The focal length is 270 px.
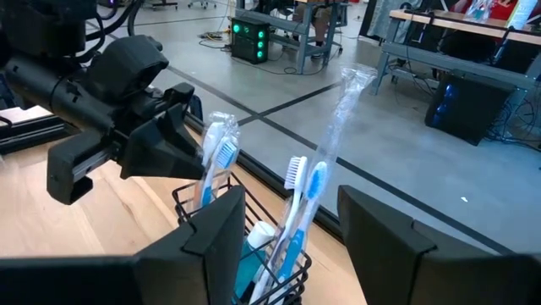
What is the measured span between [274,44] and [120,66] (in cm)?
387.1

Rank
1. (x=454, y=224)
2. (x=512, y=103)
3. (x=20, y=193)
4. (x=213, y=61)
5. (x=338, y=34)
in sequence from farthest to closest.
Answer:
(x=338, y=34), (x=213, y=61), (x=512, y=103), (x=454, y=224), (x=20, y=193)

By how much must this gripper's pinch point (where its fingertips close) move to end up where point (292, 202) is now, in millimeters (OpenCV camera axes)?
(11, 28, 136)

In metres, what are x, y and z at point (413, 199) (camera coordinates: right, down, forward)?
(0.900, 0.307, 1.699)

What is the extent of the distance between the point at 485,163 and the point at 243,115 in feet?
6.387

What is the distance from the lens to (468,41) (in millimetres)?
2502

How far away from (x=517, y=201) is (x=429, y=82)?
1.407 meters

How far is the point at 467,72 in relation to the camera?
2.299 m

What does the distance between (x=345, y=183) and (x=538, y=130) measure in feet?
6.987

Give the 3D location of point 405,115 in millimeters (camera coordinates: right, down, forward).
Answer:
(1317, -332, 2642)

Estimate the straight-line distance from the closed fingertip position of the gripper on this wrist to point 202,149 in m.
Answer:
0.158

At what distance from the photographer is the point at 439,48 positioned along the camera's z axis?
2.663 m

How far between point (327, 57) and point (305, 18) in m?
0.670

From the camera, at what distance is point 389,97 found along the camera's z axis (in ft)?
9.777

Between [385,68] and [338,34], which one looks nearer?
[385,68]

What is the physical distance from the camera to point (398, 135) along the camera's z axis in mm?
2333

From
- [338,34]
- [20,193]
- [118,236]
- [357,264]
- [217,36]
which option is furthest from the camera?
[338,34]

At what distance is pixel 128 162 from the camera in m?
0.242

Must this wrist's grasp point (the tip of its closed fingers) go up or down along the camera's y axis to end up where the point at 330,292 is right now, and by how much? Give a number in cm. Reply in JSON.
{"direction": "down", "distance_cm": 15.0}

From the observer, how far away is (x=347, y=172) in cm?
187.4

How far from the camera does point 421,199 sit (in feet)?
5.590

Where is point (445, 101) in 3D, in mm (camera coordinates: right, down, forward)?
(1520, -419, 2341)

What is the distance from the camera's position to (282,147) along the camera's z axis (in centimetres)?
205.3

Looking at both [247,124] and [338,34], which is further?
[338,34]

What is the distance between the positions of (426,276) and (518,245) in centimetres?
197.3

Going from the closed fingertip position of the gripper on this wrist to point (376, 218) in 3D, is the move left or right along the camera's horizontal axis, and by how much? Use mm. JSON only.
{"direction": "right", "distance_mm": 20}

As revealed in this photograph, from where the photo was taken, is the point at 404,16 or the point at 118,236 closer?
the point at 118,236
